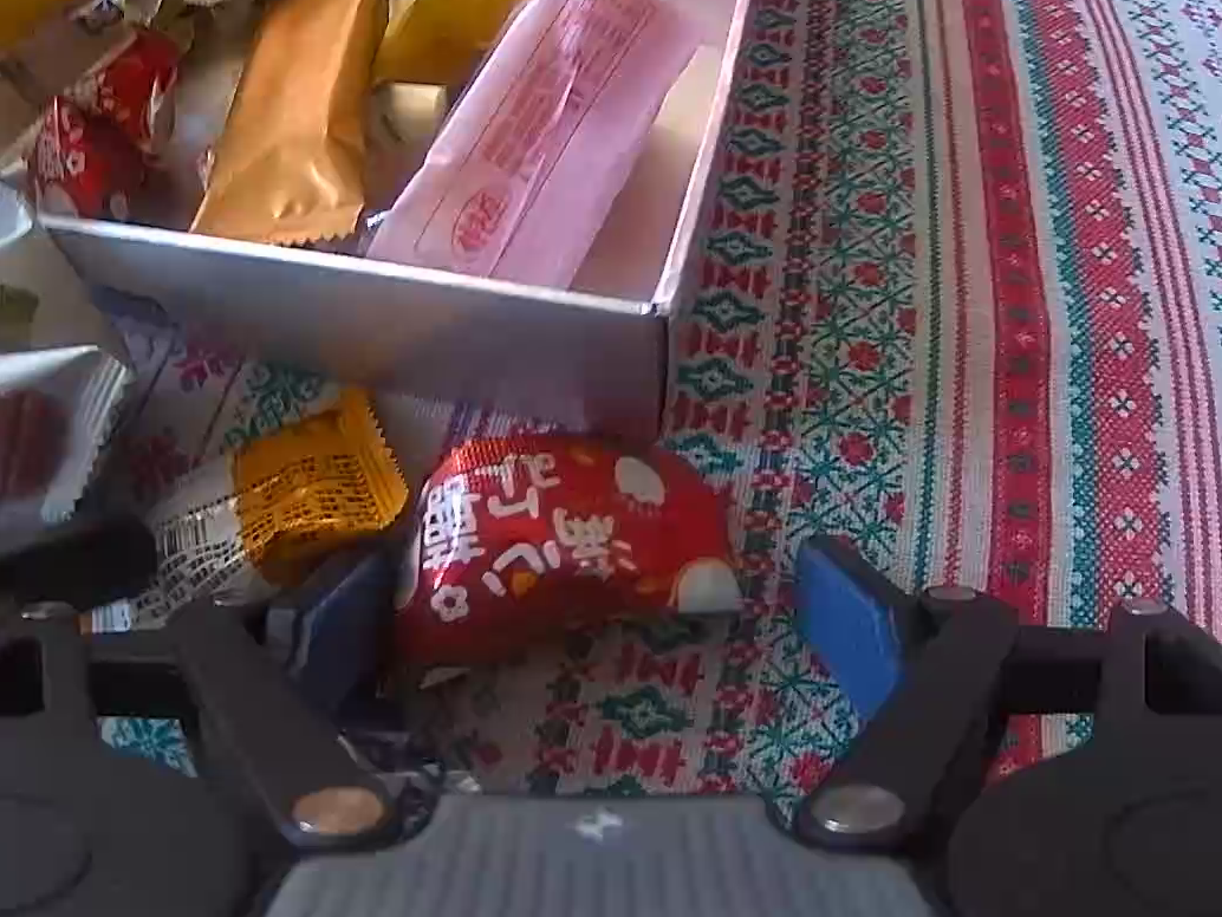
Input: If a tracker's offset is estimated x minus true x (rightward positive), and it put the estimate on the orange packet at 291,153 when the truth was the red snack packet at 540,537, is the offset negative or positive?
A: negative B: positive
Output: A
Input: Which object has less sideways clearance from the picture's right border, the red snack packet at 540,537 or the orange packet at 291,153?
A: the orange packet B: the red snack packet
Output: B
